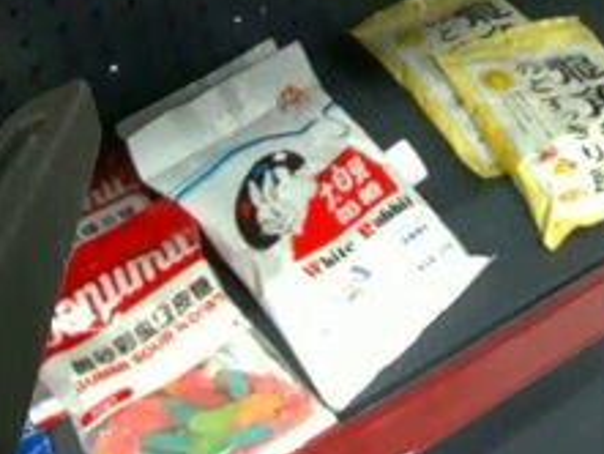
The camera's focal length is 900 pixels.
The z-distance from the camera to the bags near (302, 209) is 56.0 cm.
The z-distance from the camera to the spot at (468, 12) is 71.5 cm.
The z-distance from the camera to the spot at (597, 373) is 94.1 cm.
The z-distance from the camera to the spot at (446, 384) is 54.3 cm.
